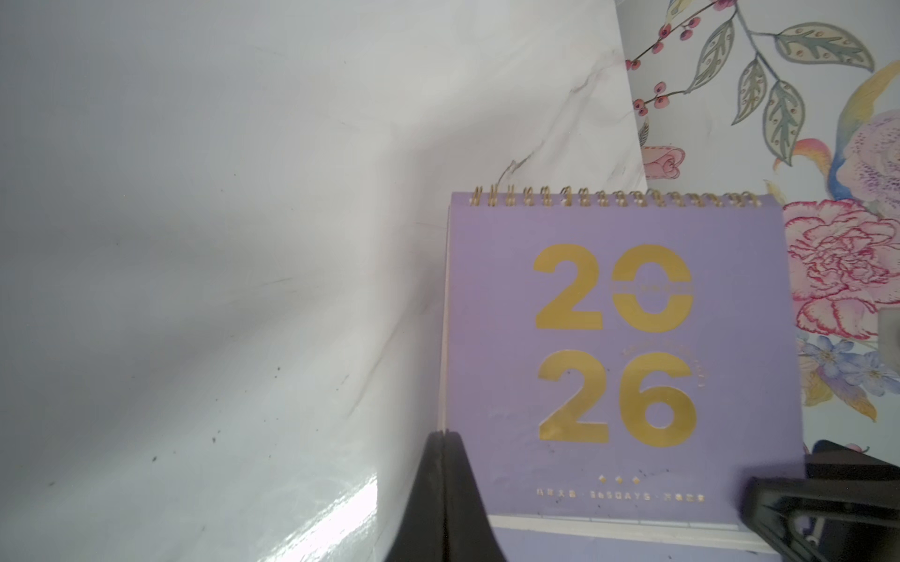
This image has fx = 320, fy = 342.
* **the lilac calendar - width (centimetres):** 14.6
